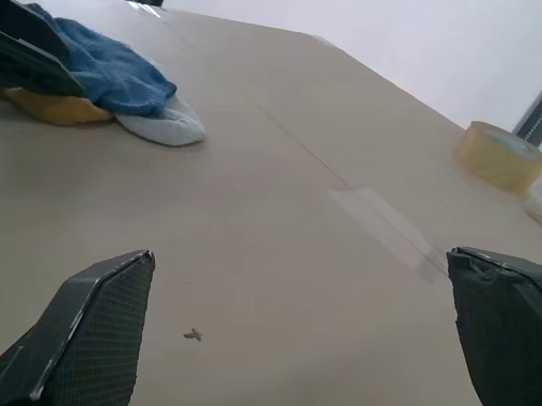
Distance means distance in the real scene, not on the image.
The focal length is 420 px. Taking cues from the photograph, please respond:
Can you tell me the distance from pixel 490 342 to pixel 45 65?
292 millimetres

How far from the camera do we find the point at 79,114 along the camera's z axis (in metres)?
0.306

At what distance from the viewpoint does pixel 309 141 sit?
458mm

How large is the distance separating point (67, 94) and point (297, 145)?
0.225 meters

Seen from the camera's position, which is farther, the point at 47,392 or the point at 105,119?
the point at 105,119

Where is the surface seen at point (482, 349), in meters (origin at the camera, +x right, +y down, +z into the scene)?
(0.042, 0.029, 0.082)

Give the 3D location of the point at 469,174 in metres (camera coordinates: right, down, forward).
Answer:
(0.259, -0.037, 0.555)

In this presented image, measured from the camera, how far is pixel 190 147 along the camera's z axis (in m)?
0.363

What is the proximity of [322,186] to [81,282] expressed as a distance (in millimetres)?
324

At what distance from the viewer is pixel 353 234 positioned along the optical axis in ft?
1.107

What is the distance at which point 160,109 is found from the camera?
1.160 ft

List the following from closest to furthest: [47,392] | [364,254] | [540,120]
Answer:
[47,392] < [364,254] < [540,120]

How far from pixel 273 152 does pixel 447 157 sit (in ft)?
0.974

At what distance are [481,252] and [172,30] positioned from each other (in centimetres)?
62.8

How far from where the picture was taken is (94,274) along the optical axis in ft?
0.254

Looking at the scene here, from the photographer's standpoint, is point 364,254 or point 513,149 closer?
point 364,254

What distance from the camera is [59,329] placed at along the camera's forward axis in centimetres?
6.2

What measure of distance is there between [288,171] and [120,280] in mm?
314

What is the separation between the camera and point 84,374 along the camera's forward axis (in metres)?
0.063

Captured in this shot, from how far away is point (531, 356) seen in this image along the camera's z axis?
0.067m

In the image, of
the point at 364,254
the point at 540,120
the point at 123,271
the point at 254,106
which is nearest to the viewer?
the point at 123,271

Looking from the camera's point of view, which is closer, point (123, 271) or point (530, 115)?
point (123, 271)

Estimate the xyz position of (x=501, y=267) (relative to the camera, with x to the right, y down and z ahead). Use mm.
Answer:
(44, 12, 80)
